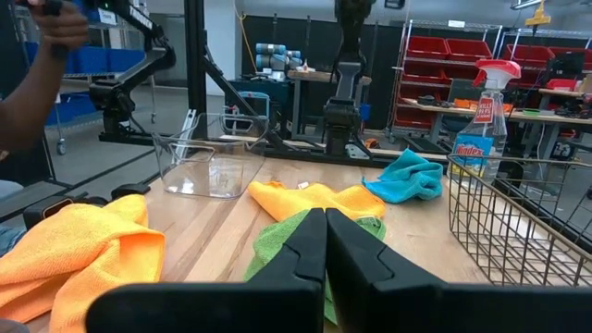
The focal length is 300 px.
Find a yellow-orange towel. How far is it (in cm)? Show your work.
Location: (284, 202)
Edges: (257, 201), (382, 201)
Size in pixels = 382 - 257 = 125 px
Physical size ≈ 21.0 cm
Distance = focal length * physical size / size in pixels = 300 * 21.0 / 125 = 50.4 cm
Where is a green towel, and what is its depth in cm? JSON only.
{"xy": [274, 235], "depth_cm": 31.2}
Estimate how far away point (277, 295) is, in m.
0.034
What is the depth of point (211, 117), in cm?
73.8
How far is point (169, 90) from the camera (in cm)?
481.6
